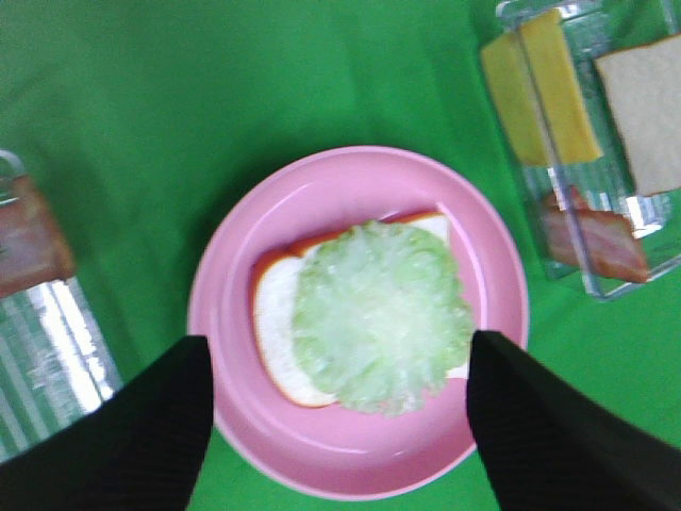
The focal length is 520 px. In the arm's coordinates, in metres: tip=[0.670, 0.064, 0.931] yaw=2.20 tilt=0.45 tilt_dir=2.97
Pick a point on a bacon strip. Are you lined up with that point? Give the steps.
Bacon strip: at (615, 252)
Going straight down, the gripper lands at: (224, 271)
Error right in the image ≈ 0.215 m
Error up in the image ≈ 0.013 m
Image right, in the arm's axes = (cos(yaw), sin(yaw)) = (cos(2.20), sin(2.20)) = (-0.589, 0.808)
Image up, in the arm's axes = (-sin(yaw), cos(yaw)) = (-0.808, -0.589)
Move = error right × image right + error up × image up = 0.215 × (-0.589, 0.808) + 0.013 × (-0.808, -0.589) = (-0.137, 0.166) m
Target = tip + move = (0.670, 0.064) + (-0.137, 0.166) = (0.533, 0.230) m
Distance to move = √((-0.137)² + 0.166²) = 0.215 m
Lined up (within 0.02 m)? 0.215 ≥ 0.02, so no
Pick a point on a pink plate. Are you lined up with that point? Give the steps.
Pink plate: at (332, 451)
Going straight down, the gripper lands at: (224, 271)
Error right in the image ≈ 0.066 m
Error up in the image ≈ -0.112 m
Image right, in the arm's axes = (cos(yaw), sin(yaw)) = (cos(2.20), sin(2.20)) = (-0.589, 0.808)
Image up, in the arm's axes = (-sin(yaw), cos(yaw)) = (-0.808, -0.589)
Move = error right × image right + error up × image up = 0.066 × (-0.589, 0.808) + (-0.112) × (-0.808, -0.589) = (0.052, 0.119) m
Target = tip + move = (0.670, 0.064) + (0.052, 0.119) = (0.722, 0.183) m
Distance to move = √(0.052² + 0.119²) = 0.130 m
Lined up (within 0.02 m)? 0.130 ≥ 0.02, so no
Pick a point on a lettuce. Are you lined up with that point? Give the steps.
Lettuce: at (384, 319)
Going straight down, the gripper lands at: (224, 271)
Error right in the image ≈ 0.091 m
Error up in the image ≈ -0.030 m
Image right, in the arm's axes = (cos(yaw), sin(yaw)) = (cos(2.20), sin(2.20)) = (-0.589, 0.808)
Image up, in the arm's axes = (-sin(yaw), cos(yaw)) = (-0.808, -0.589)
Move = error right × image right + error up × image up = 0.091 × (-0.589, 0.808) + (-0.030) × (-0.808, -0.589) = (-0.029, 0.091) m
Target = tip + move = (0.670, 0.064) + (-0.029, 0.091) = (0.641, 0.155) m
Distance to move = √((-0.029)² + 0.091²) = 0.096 m
Lined up (within 0.02 m)? 0.096 ≥ 0.02, so no
